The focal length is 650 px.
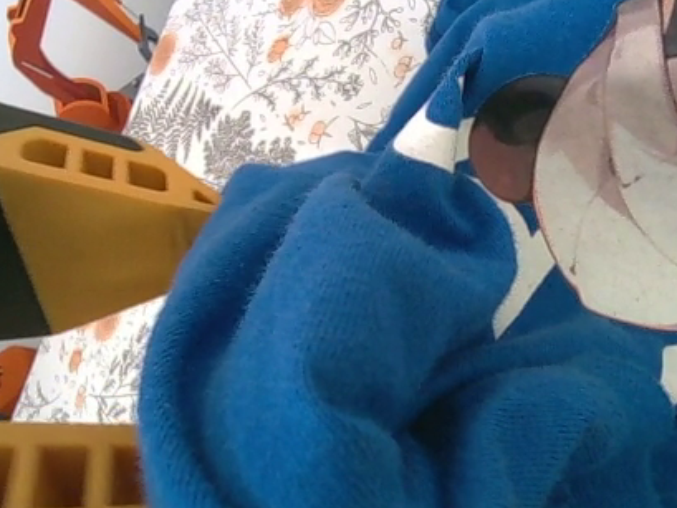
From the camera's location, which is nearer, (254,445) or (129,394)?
(254,445)

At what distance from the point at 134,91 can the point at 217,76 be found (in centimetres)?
20.8

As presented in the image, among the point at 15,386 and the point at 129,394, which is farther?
the point at 15,386

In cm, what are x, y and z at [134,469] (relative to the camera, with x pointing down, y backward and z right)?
(3.6, -10.9, -3.4)

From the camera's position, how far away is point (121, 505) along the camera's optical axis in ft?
0.339

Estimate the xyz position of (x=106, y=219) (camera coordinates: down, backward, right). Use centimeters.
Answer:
(-0.8, -16.5, -5.7)

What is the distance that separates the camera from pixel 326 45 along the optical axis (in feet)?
1.412

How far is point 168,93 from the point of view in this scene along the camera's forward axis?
0.569 metres

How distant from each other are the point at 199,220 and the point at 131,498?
79 millimetres

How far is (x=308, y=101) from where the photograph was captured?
0.426 meters

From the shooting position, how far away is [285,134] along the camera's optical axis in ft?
1.424

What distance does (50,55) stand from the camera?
631 mm

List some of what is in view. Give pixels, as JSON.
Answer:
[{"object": "t-shirt", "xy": [345, 426]}]

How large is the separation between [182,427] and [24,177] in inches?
4.35

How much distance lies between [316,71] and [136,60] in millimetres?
327

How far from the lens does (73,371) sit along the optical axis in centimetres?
55.3

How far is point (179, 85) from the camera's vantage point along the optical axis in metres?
0.558

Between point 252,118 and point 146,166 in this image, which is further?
point 252,118
